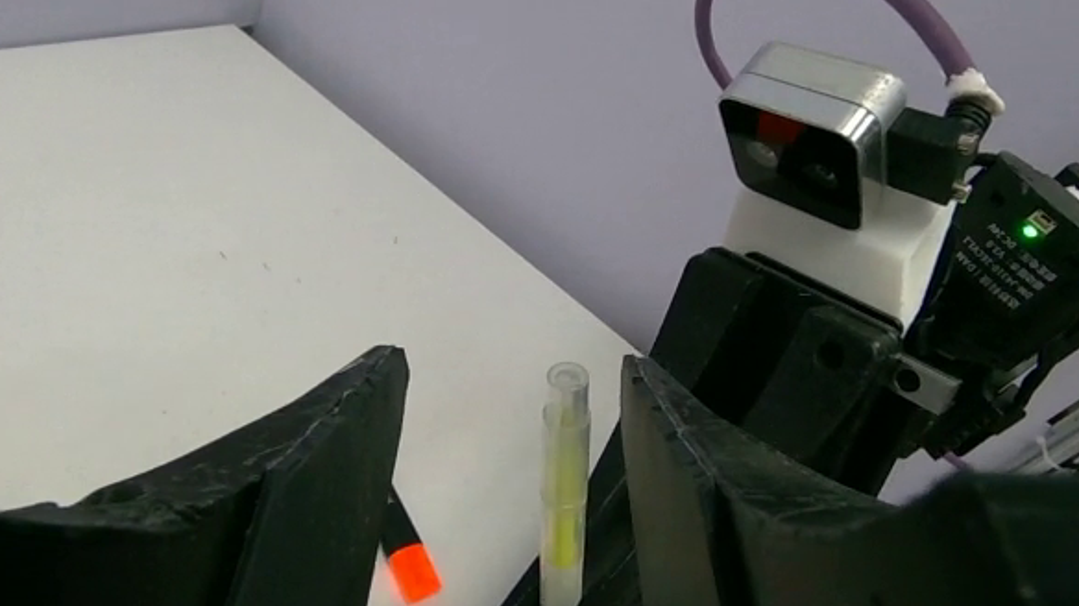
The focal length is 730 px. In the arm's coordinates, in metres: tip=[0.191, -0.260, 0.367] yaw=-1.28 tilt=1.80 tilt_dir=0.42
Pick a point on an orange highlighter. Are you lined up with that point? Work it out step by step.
Orange highlighter: pixel (409, 558)
Where the gripper would land if it went straight down: below the picture
Error right in the picture ≈ 0.083 m
Error up in the picture ≈ 0.177 m
Picture right, in the arm's axes = (cos(yaw), sin(yaw)) = (cos(-1.28), sin(-1.28)) = (0.287, -0.958)
Picture up, in the arm's axes = (-sin(yaw), cos(yaw)) = (0.958, 0.287)
Move = error right · picture right + error up · picture up = 0.083 · (0.287, -0.958) + 0.177 · (0.958, 0.287) = (0.193, -0.029) m
Target = tip + move = (0.191, -0.260) + (0.193, -0.029) = (0.384, -0.289) m
Length of the move = √(0.193² + (-0.029)²) = 0.195 m
Lined up (within 0.02 m)? 0.195 ≥ 0.02, so no
